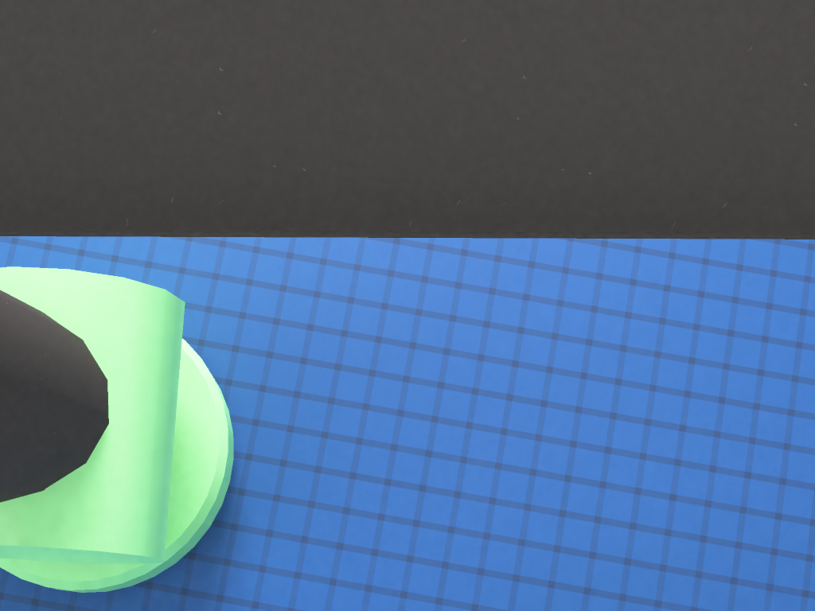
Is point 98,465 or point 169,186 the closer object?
point 169,186

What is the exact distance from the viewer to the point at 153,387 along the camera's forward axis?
665mm

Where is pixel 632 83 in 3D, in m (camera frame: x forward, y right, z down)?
(0.268, 0.040, -0.039)

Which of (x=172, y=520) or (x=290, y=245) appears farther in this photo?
(x=290, y=245)

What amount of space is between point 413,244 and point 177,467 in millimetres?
174

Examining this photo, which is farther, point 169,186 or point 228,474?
point 228,474

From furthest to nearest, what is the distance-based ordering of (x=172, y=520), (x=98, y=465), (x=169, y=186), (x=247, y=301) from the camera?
(x=247, y=301)
(x=172, y=520)
(x=98, y=465)
(x=169, y=186)

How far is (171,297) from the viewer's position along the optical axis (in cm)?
68.3

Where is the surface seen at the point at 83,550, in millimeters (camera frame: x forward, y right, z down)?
(629, -134, 102)

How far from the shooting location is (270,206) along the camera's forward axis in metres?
0.276

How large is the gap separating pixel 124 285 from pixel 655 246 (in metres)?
0.299

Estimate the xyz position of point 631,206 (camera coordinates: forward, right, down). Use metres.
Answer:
(0.289, 0.043, -0.019)

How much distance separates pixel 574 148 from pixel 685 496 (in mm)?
535

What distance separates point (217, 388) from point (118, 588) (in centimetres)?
11.2

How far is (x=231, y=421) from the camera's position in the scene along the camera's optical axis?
78.8 centimetres

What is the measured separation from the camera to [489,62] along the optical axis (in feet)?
0.861

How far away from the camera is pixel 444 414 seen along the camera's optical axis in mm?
790

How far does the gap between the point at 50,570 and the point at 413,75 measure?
1.749 feet

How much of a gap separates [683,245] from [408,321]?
0.153m

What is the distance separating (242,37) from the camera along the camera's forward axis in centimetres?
25.4

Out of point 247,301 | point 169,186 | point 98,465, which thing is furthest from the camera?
point 247,301

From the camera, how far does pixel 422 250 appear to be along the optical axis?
810 mm

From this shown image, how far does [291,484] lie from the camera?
0.781m
